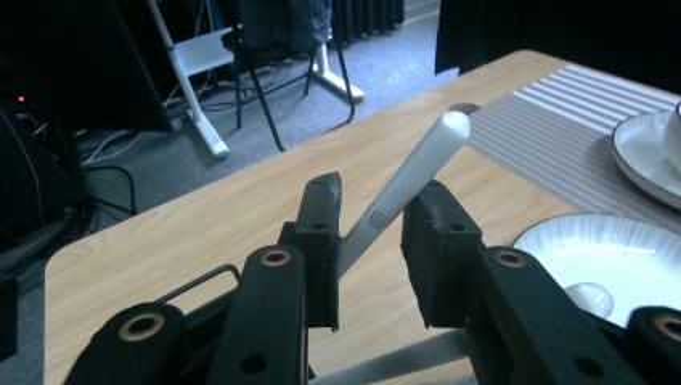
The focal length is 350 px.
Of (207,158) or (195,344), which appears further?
(207,158)

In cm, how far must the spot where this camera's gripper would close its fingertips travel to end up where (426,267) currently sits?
3.4

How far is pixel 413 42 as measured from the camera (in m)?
2.296

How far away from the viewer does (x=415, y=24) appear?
2526 millimetres

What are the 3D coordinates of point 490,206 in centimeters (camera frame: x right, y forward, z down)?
(16.1, 37.3, 1.4)

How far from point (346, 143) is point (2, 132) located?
1.158 metres

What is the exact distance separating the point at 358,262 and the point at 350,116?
1402 millimetres

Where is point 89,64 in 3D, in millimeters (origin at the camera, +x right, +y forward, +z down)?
(-994, 1367, -508)

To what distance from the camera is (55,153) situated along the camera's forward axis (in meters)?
1.361

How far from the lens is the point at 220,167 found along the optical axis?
5.027 ft

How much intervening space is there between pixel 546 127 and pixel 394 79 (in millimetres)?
1585

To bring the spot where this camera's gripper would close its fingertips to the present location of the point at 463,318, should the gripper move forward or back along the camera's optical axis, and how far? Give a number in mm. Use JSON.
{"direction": "back", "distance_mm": 30}

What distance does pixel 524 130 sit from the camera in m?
0.465

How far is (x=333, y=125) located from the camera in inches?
65.63

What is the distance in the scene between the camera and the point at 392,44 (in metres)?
2.314

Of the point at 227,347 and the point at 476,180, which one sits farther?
the point at 476,180

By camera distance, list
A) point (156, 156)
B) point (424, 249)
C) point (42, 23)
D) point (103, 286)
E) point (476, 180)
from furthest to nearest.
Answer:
point (156, 156)
point (42, 23)
point (476, 180)
point (103, 286)
point (424, 249)

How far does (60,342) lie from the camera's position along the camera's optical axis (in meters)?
0.300

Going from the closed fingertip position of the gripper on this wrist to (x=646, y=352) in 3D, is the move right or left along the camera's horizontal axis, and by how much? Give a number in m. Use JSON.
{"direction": "right", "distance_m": 0.038}

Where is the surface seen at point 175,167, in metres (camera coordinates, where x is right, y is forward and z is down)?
(-0.741, 1.563, -0.116)

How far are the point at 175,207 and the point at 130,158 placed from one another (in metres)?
1.481

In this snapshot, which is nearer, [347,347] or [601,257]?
[347,347]

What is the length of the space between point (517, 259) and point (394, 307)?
0.242 metres

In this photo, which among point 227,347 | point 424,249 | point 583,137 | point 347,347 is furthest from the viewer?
point 583,137

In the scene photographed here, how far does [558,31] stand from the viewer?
133.2 centimetres

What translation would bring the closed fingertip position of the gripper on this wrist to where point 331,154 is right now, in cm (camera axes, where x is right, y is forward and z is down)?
(-2.2, 35.3, -5.3)

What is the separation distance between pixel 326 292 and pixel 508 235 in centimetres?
31.3
